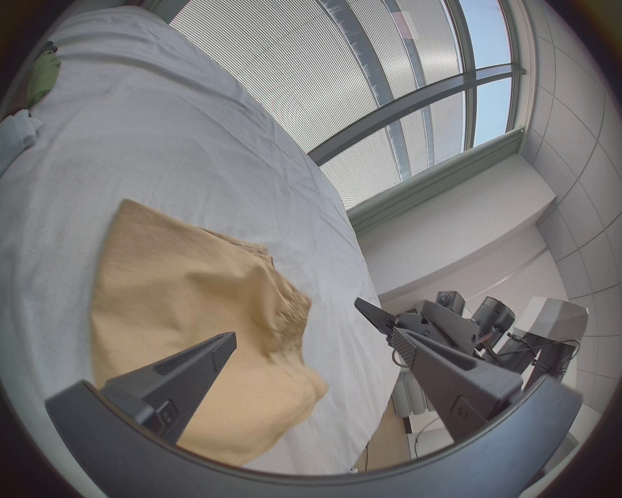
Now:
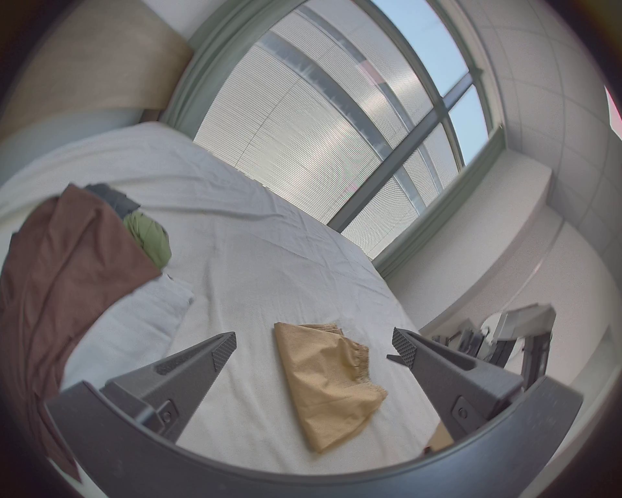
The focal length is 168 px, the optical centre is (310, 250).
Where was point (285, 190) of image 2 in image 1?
[263, 98]
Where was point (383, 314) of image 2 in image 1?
[346, 264]
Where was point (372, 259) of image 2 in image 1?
[345, 207]
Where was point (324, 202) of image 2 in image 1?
[307, 126]
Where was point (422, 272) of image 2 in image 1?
[393, 239]
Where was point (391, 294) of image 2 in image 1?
[358, 249]
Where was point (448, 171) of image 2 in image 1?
[449, 146]
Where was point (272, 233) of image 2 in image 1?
[215, 111]
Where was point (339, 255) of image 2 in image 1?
[308, 181]
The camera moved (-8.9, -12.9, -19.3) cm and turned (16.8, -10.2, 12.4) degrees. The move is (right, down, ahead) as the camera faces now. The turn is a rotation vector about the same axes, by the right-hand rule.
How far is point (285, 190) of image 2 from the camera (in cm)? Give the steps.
Same point in image 1: (263, 98)
Lens distortion: too large to triangulate
Depth ~ 127.2 cm
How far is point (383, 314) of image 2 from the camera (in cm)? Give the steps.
Same point in image 1: (346, 264)
Lens distortion: too large to triangulate
Depth ~ 80.2 cm
